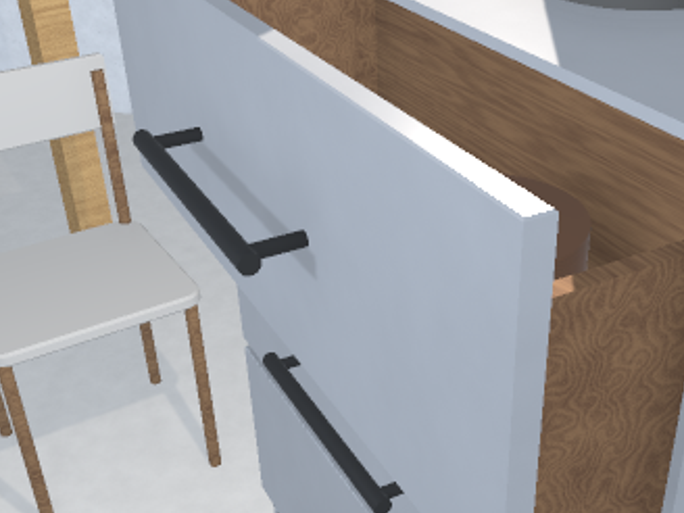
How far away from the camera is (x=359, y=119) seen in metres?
0.35

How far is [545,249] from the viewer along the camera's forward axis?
10.77 inches

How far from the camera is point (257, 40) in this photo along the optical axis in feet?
1.39

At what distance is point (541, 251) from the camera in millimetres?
273

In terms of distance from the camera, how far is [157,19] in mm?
564

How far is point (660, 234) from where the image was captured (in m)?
0.50
